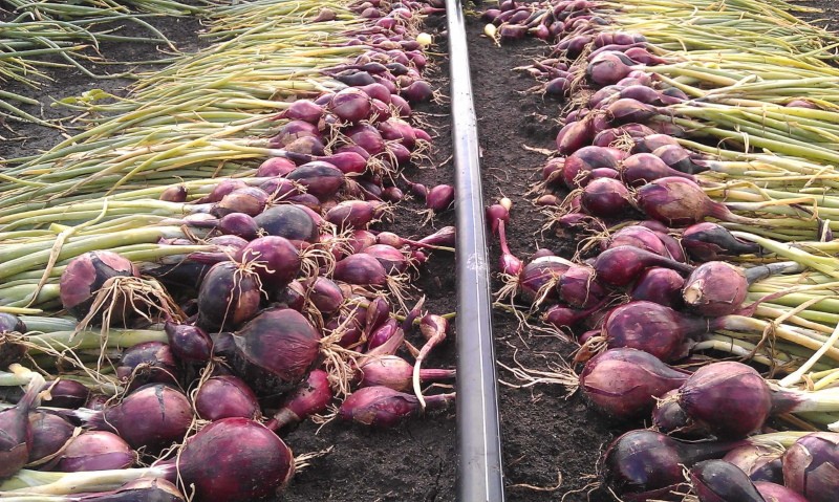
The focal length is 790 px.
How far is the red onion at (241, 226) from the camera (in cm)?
87.4
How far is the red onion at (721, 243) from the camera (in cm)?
90.2
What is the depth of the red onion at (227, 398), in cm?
72.4
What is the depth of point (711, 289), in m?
0.79
